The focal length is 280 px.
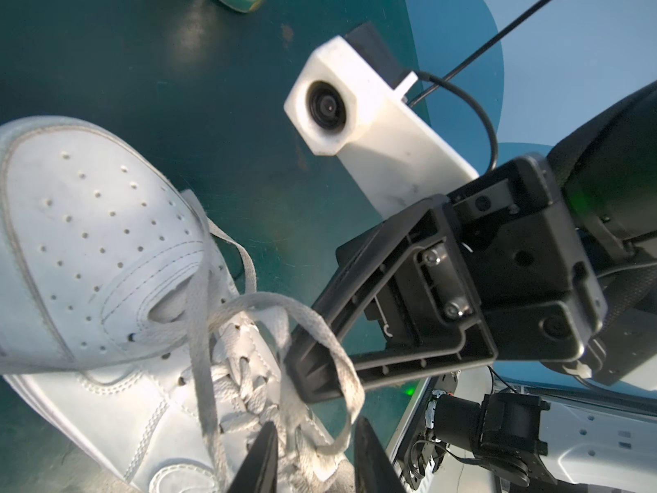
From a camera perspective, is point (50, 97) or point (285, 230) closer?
point (50, 97)

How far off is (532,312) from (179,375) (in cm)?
13.5

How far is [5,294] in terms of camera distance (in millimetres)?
91

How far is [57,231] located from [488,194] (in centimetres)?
16.1

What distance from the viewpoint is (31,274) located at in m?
0.093

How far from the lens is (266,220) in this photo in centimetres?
22.6

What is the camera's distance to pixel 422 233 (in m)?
0.109

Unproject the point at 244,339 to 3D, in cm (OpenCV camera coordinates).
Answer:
(-4.0, 4.1, 12.6)

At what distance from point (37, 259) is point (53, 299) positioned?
14mm

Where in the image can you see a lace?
[343,362]

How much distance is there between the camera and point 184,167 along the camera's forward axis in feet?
0.597

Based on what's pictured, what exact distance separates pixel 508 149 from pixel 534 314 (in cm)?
48.9

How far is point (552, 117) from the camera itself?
1.482 ft

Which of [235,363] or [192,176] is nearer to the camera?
[235,363]

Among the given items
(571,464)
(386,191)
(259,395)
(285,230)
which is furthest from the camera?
(571,464)

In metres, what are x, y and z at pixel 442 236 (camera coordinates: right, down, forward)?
(0.042, -0.003, 0.105)

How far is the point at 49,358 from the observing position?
9.6 cm

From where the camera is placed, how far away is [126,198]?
112 millimetres
